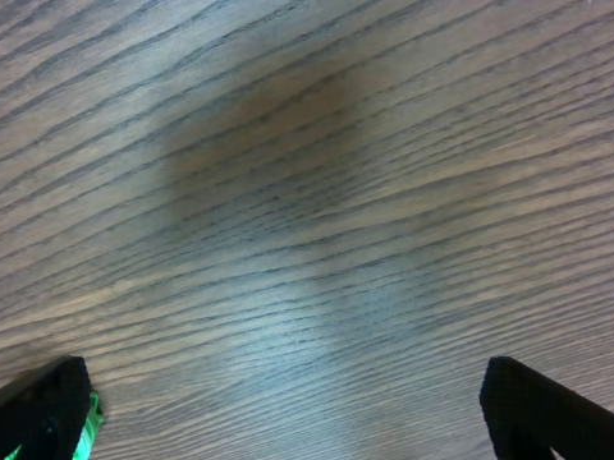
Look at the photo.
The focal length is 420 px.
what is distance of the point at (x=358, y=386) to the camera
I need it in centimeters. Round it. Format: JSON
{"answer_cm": 22}

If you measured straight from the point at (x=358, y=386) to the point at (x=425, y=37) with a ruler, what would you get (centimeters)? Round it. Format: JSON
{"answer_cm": 17}

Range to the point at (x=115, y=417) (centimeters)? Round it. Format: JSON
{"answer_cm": 21}

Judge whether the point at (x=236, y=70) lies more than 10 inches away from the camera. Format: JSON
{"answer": false}

